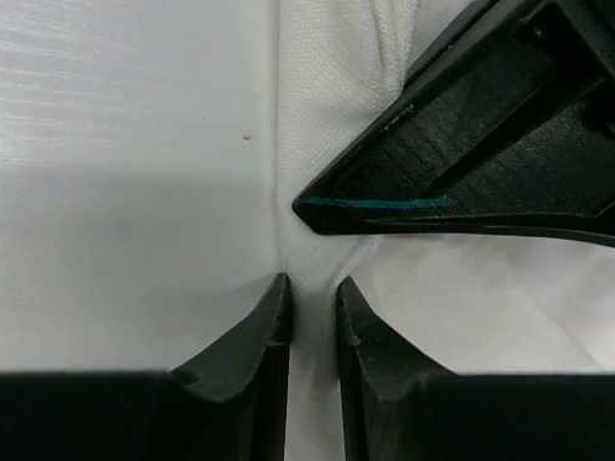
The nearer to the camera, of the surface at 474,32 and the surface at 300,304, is the surface at 474,32.
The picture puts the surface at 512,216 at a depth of twelve centimetres.
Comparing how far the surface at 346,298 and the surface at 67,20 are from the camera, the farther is the surface at 346,298.
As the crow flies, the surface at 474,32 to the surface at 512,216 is five centimetres.
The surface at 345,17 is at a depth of thirteen centimetres.
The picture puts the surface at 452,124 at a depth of twelve centimetres.
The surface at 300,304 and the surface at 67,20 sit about ten centimetres from each other.
